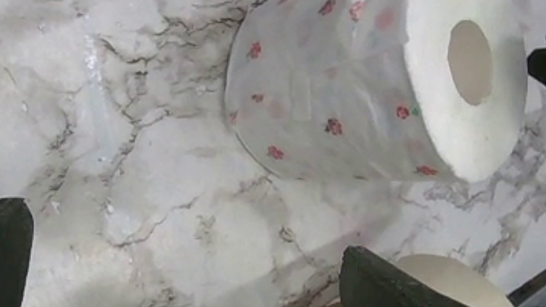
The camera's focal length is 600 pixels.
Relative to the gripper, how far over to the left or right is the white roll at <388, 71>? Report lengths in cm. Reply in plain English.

Should be 8.3 cm right.

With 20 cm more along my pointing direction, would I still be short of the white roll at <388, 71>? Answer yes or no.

no

